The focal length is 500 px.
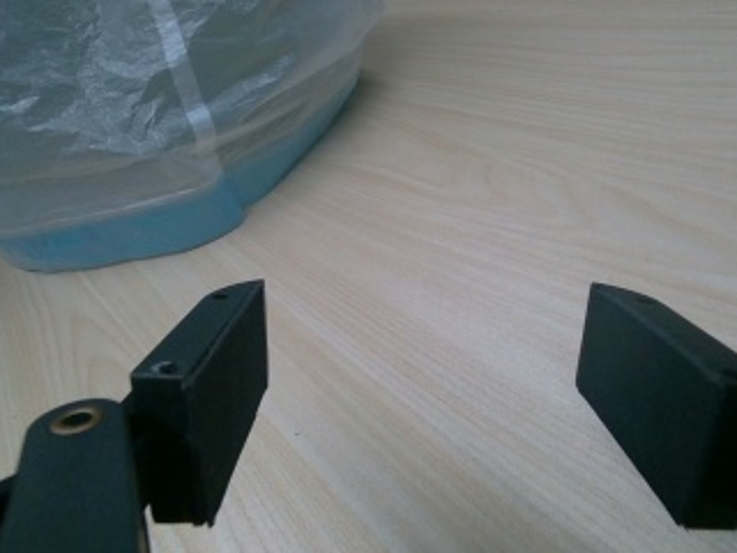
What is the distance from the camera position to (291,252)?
0.754ft

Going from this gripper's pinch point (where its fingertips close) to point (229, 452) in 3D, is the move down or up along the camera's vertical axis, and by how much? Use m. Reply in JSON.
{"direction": "down", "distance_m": 0.021}

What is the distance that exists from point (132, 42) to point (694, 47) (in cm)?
27.1

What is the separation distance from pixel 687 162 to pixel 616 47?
0.398 feet

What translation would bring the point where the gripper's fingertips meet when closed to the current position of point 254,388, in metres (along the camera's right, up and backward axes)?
(-0.031, -0.014, 0.021)

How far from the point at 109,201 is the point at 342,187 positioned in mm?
116

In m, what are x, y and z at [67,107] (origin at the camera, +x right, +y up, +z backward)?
(-0.136, 0.076, -0.226)

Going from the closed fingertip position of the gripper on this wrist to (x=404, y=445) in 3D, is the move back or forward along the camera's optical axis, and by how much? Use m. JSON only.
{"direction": "forward", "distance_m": 0.030}

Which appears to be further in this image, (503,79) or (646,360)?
(503,79)

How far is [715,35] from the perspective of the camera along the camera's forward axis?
0.829ft

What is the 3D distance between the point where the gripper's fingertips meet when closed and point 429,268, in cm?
8.2

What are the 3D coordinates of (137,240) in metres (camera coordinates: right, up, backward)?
(-0.120, 0.018, -0.260)

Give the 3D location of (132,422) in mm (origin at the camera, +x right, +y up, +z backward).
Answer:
(-31, -19, -65)

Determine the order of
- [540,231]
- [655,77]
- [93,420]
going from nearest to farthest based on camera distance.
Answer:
[93,420]
[540,231]
[655,77]

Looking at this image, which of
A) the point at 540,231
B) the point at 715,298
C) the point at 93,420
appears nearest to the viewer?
the point at 93,420

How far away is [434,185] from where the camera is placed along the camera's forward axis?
0.233 metres

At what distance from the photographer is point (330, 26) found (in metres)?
0.273

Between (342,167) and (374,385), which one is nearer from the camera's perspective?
(374,385)

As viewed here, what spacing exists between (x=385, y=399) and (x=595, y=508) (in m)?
0.064

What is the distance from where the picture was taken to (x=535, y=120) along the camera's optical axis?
0.807 ft

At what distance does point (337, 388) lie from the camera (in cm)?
16.4

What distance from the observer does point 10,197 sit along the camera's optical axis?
25.0 cm

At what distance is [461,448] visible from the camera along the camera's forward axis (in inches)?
5.37

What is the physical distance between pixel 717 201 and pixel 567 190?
0.168 ft

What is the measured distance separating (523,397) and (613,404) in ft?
0.175

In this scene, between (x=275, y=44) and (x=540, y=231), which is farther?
(x=275, y=44)

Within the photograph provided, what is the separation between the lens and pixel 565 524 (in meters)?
0.115
